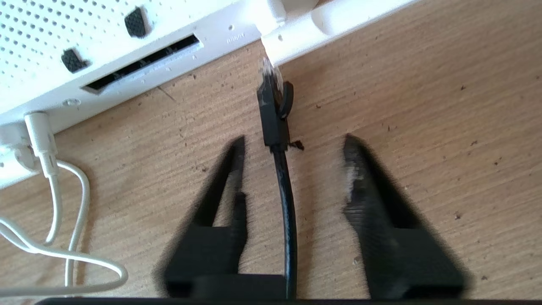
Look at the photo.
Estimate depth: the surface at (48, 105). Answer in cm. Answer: From the lens, the surface at (48, 105) is about 11.8 cm away.
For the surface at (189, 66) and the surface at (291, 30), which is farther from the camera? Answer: Of the surface at (189, 66) and the surface at (291, 30), the one farther from the camera is the surface at (189, 66).
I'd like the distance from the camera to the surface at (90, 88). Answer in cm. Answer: The surface at (90, 88) sits 12.1 cm from the camera.
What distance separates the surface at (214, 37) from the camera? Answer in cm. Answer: The distance from the camera to the surface at (214, 37) comes out to 11.7 cm.
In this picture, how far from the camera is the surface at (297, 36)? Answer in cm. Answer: As far as I can tell, the surface at (297, 36) is 10.1 cm from the camera.
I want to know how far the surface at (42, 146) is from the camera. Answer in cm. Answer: From the viewpoint of this photo, the surface at (42, 146) is 12.0 cm away.
